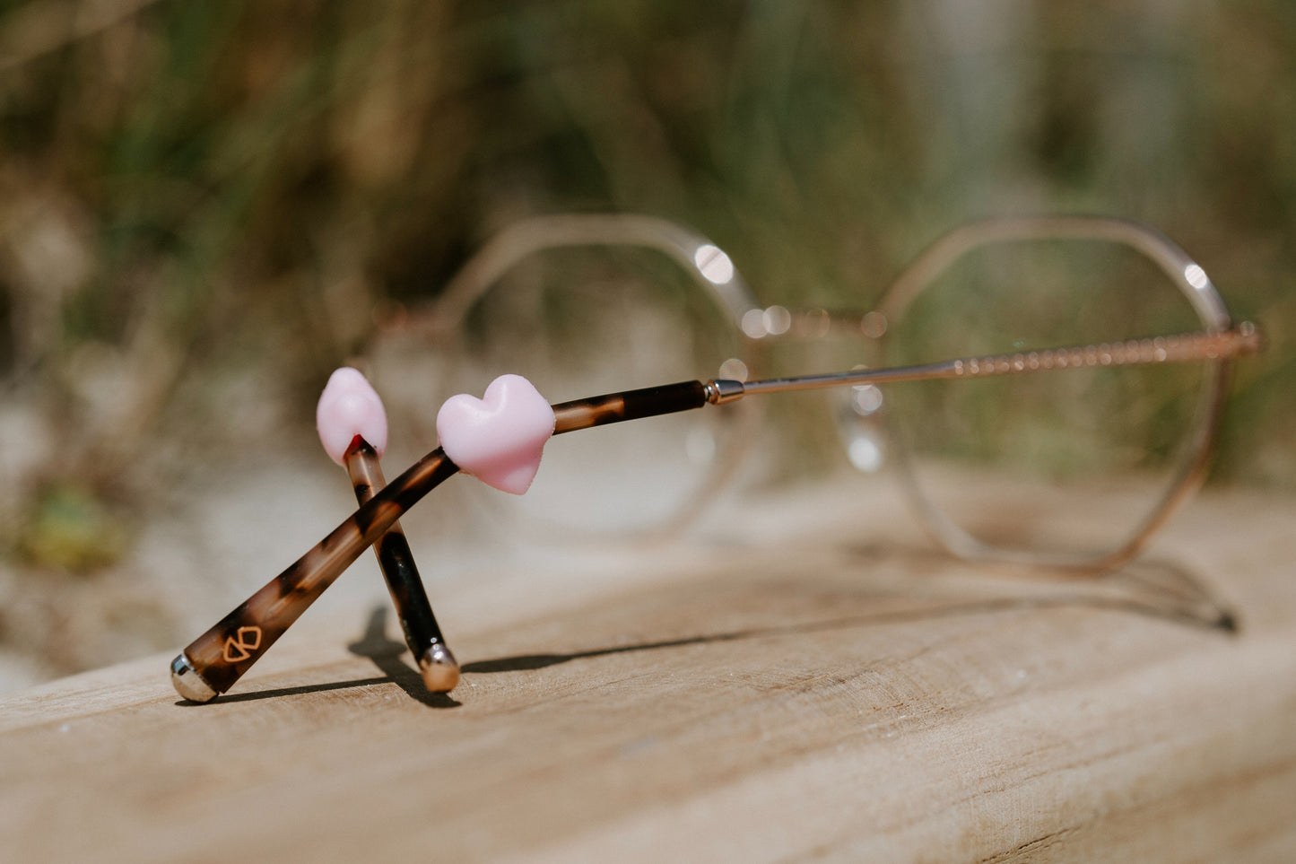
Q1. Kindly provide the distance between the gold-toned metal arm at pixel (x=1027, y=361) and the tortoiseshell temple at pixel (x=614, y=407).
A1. Around 5.7 cm, point to point.

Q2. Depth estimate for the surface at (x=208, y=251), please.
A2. The camera is 22.4 cm from the surface at (x=208, y=251).

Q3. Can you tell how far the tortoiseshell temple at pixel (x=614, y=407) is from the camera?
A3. 12.9 cm, roughly.

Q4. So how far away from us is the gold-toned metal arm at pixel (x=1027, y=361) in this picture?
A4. It's roughly 15.6 cm from the lens.

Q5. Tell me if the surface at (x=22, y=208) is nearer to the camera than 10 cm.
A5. no

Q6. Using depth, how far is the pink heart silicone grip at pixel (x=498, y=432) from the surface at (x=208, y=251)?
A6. It's about 12.2 cm.

